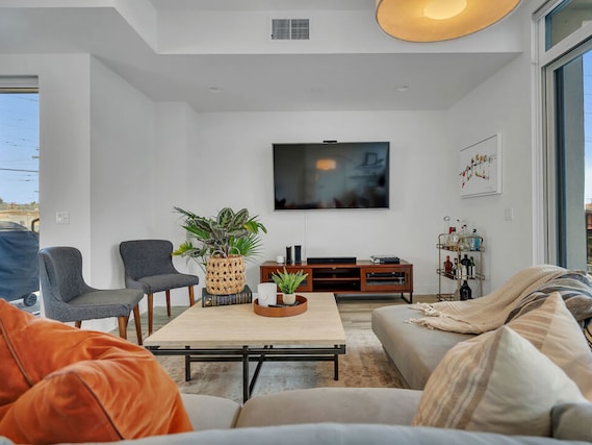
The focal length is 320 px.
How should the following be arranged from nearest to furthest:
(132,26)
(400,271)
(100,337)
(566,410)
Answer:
(566,410), (100,337), (132,26), (400,271)

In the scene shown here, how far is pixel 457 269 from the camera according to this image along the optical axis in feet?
11.0

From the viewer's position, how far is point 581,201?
228 centimetres

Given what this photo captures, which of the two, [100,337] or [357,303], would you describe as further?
[357,303]

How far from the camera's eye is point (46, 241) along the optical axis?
111 inches

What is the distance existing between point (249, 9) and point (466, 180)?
9.59ft

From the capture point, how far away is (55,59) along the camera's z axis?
286 cm

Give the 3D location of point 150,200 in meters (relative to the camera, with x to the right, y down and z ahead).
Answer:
(-1.74, -0.26, 3.88)

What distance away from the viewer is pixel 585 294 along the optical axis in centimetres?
126

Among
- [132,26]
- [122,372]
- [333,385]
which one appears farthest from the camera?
[132,26]

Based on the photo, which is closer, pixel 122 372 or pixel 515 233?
pixel 122 372

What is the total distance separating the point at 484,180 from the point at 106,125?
381 centimetres

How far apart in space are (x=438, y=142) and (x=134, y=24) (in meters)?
3.59

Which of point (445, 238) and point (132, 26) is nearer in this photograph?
point (132, 26)

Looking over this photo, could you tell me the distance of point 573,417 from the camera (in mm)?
483

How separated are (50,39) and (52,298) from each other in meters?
2.04

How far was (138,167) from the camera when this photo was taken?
143 inches

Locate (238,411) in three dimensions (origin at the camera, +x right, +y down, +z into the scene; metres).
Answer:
(-0.19, 0.62, 1.06)

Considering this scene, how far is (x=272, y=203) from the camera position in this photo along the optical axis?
4.27 m

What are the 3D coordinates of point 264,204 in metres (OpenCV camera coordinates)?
(-0.41, -0.24, 4.28)

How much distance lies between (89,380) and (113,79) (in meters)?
3.45

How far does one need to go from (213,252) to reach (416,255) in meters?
2.98

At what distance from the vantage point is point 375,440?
1.44 feet
